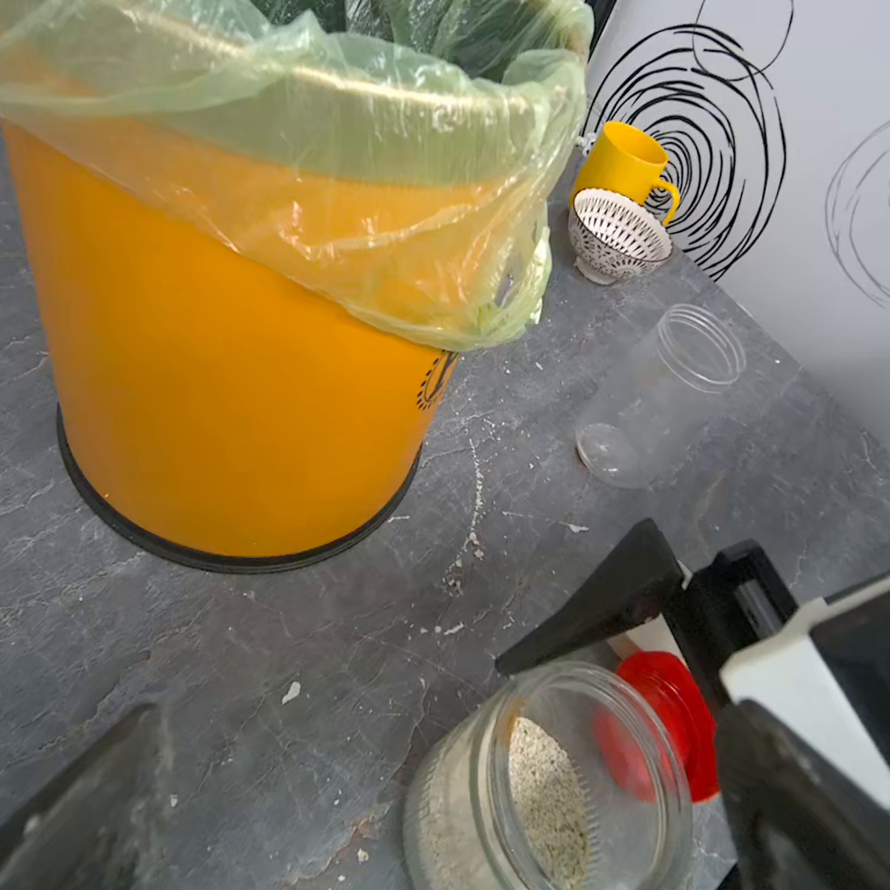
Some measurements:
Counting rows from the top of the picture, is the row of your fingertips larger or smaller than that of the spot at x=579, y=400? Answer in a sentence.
The row number is larger for the fingertips.
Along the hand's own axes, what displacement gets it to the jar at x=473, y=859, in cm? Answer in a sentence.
The arm brings its fingertips to the jar at x=473, y=859 by translating the gripper 1.1 centimeters to the right, 14.4 centimeters down and 5.2 centimeters forward.
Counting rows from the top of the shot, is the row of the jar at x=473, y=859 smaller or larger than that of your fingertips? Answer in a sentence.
The row number is larger for the jar at x=473, y=859.
